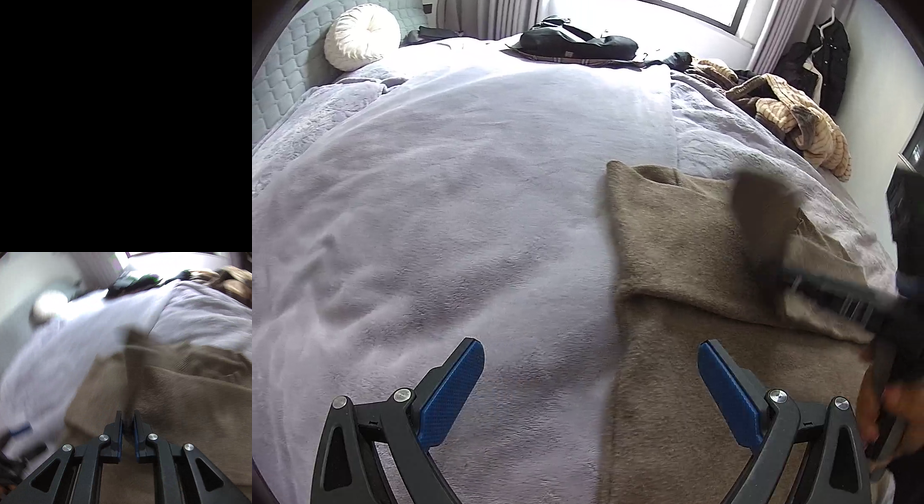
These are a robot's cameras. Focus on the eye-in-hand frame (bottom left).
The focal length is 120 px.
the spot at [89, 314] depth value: 43 cm
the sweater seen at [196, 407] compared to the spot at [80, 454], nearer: The spot at [80, 454]
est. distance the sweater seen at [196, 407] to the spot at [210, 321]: 21 cm
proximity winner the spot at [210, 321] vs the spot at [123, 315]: The spot at [210, 321]
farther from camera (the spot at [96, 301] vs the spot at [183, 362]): The spot at [96, 301]
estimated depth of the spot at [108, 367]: 20 cm
